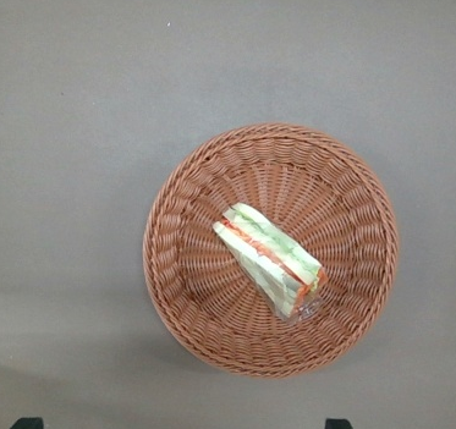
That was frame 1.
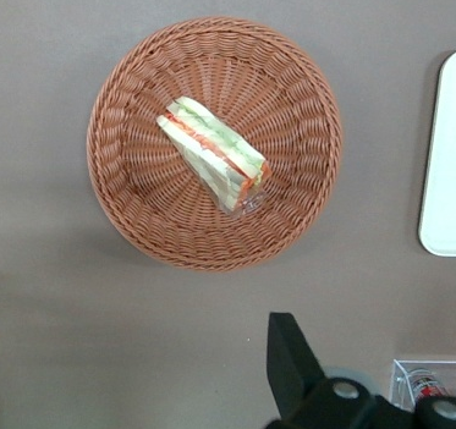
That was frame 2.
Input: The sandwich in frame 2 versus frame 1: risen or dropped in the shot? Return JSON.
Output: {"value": "risen"}
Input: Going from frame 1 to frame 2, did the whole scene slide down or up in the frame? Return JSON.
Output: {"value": "up"}
